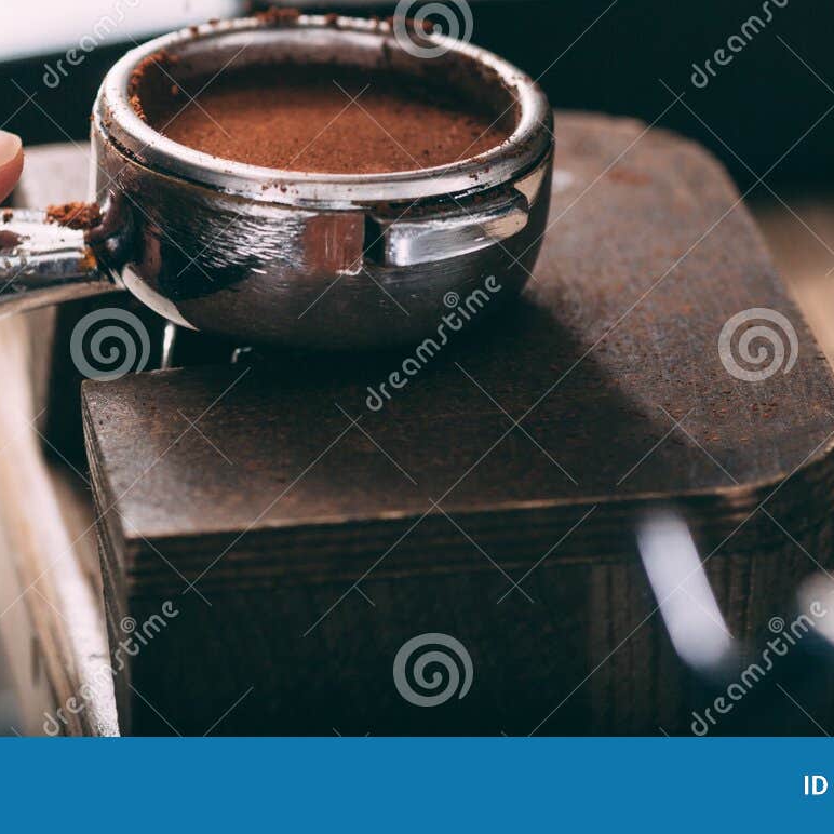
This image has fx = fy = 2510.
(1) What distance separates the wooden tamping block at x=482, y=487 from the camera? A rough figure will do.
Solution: 0.36 m, roughly.
